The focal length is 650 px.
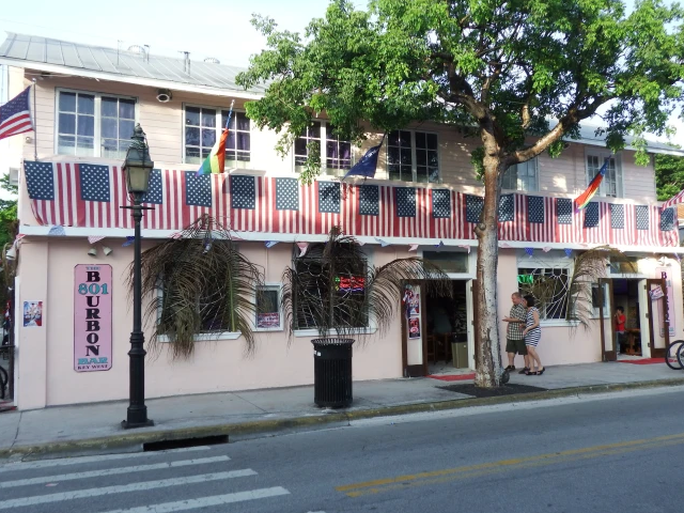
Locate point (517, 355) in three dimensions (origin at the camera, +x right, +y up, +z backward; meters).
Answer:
(4.49, -2.52, -16.42)

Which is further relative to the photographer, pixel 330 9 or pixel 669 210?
pixel 669 210

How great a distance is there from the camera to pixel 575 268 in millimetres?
16733

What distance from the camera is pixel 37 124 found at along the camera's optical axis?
1169 centimetres

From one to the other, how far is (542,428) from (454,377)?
5113 mm

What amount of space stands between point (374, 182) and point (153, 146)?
4741mm

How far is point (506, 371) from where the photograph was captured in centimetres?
1278

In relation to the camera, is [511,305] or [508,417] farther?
[511,305]

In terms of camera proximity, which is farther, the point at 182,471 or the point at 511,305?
the point at 511,305

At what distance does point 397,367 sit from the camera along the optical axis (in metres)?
14.3

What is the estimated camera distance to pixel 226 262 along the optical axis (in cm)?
1255

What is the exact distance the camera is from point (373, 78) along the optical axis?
11.4 meters

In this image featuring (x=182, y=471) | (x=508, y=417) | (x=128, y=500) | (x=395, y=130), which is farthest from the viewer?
(x=395, y=130)

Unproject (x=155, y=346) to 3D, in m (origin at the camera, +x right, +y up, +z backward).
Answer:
(-3.47, -1.68, -12.11)

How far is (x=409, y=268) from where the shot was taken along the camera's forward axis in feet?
47.1

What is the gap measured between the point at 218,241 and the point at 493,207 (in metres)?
5.37

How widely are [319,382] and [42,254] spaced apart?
5354 millimetres

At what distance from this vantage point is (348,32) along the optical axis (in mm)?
11349

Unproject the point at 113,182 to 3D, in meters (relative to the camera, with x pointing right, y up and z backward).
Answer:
(-4.20, 1.37, -11.97)

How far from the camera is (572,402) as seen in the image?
11.7m

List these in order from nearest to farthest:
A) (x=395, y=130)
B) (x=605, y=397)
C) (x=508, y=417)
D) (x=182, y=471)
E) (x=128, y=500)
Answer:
(x=128, y=500)
(x=182, y=471)
(x=508, y=417)
(x=605, y=397)
(x=395, y=130)

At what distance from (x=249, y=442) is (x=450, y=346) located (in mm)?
8834

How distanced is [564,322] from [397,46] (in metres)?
9.03
